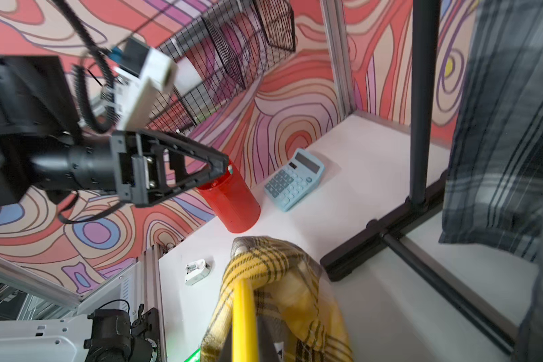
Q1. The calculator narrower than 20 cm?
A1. Yes.

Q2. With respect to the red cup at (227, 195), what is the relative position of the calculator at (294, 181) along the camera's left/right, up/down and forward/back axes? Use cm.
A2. Right by 16 cm / up by 4 cm / forward by 8 cm.

